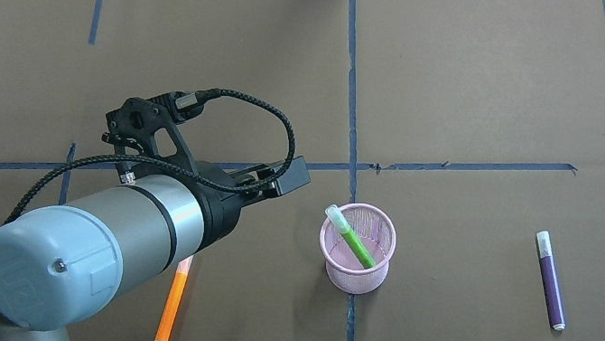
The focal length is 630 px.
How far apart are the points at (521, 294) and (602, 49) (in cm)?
42.4
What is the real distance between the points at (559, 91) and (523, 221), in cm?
22.2
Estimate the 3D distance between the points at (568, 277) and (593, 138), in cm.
22.2
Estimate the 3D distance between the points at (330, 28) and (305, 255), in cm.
37.3
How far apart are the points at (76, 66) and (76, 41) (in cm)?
5.0
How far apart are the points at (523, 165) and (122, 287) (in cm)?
62.2
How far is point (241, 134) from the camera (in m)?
0.916
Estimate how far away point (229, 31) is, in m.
0.980
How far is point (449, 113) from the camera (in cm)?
92.9
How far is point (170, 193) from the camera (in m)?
0.493
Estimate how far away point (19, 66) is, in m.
0.948
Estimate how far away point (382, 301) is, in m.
0.828
